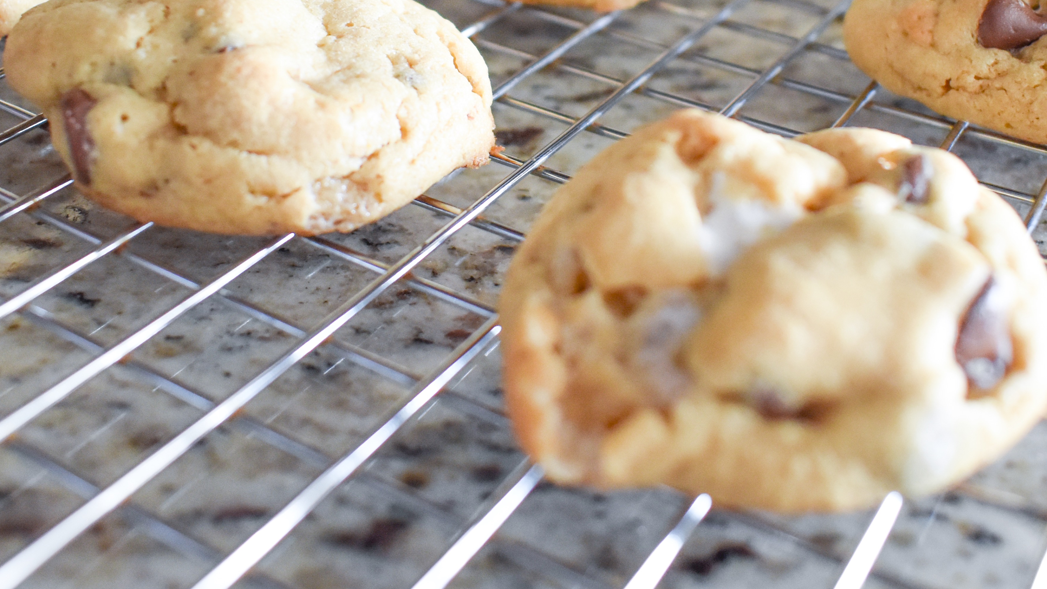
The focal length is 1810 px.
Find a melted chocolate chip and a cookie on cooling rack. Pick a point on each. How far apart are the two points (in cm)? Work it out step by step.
Melted chocolate chip: pixel (985, 340), depth ≈ 19.9 cm
Cookie on cooling rack: pixel (776, 318), depth ≈ 19.3 cm
Offset across the image ≈ 2.4 cm
Depth offset = 19.9 - 19.3 = 0.6 cm
Total distance = √(offset across the image² + depth offset²) = √(2.4² + 0.6²) = 2.5 cm
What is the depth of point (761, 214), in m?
0.209
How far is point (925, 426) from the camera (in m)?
0.191
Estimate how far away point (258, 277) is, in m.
0.233
